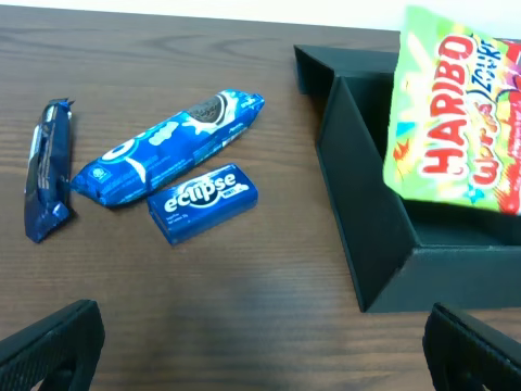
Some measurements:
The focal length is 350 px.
> Is it wrong to say the Haribo packet at (488,152) isn't to the left of the thin blue packet at (119,178)?
[A] yes
[B] no
B
> Which side should I shove the Haribo packet at (488,152) from, right or left, so it slides out of the frame across the more distant side edge?
[A] right
[B] left
A
